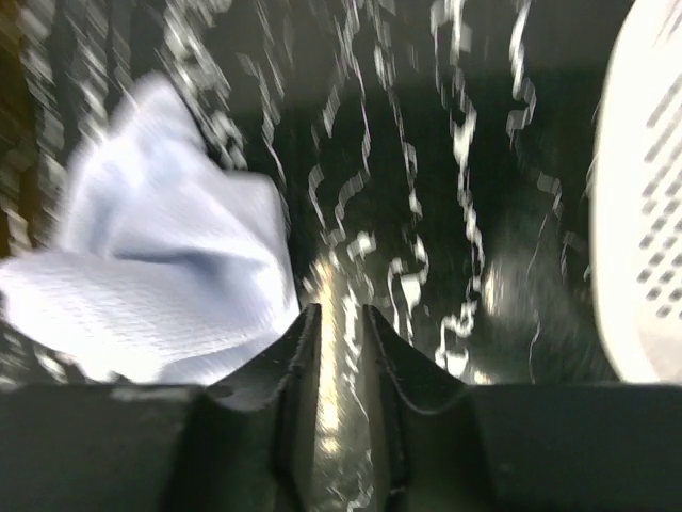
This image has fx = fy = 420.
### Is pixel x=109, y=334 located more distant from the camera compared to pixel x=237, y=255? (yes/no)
No.

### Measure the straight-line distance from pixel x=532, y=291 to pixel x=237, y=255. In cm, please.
20.7 cm.

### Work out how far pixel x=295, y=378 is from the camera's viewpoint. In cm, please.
8.4 cm.

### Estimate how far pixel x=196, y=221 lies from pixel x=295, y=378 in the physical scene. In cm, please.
24.3 cm.

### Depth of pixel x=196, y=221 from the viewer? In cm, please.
30.1 cm.

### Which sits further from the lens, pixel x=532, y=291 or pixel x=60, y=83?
Pixel x=60, y=83.

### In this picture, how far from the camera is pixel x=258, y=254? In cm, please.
29.9 cm.

